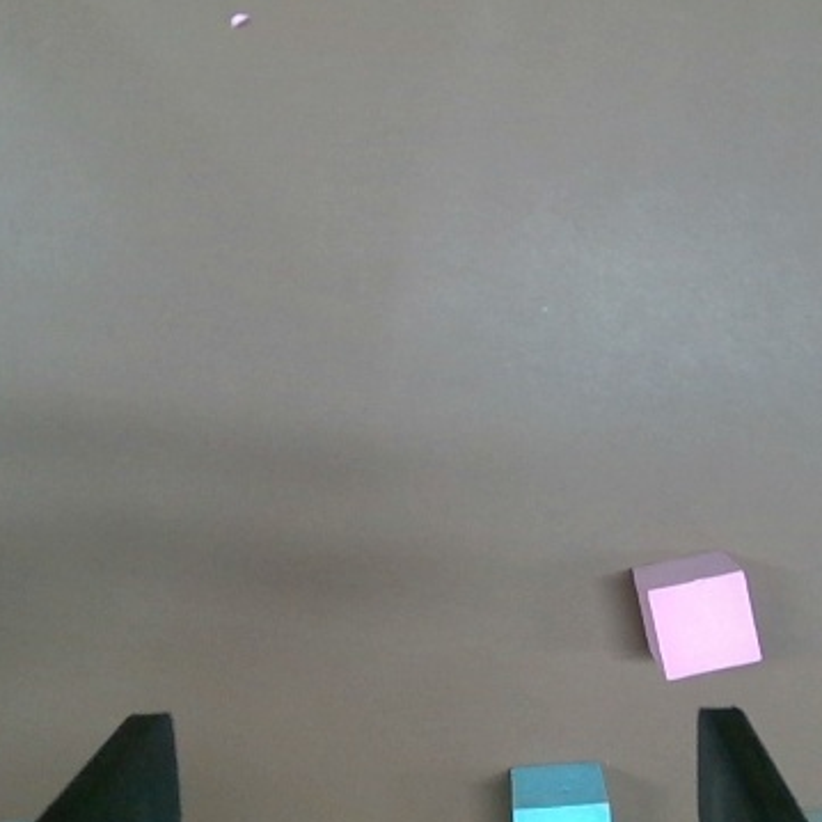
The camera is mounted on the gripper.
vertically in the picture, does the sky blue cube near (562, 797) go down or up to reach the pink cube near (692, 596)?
Up
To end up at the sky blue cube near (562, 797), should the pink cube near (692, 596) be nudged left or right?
Left
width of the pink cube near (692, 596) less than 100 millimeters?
Yes
